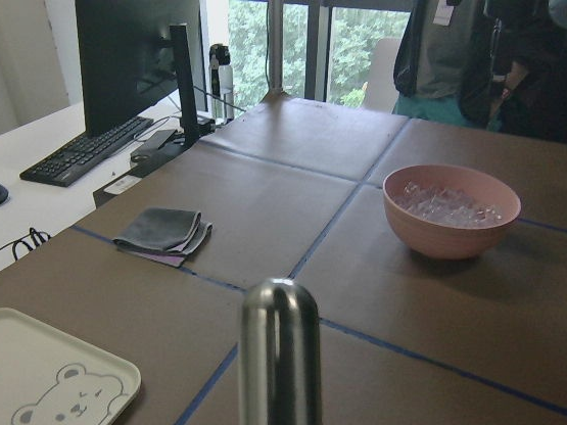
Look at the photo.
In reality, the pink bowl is 192 millimetres wide.
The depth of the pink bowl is 684 millimetres.
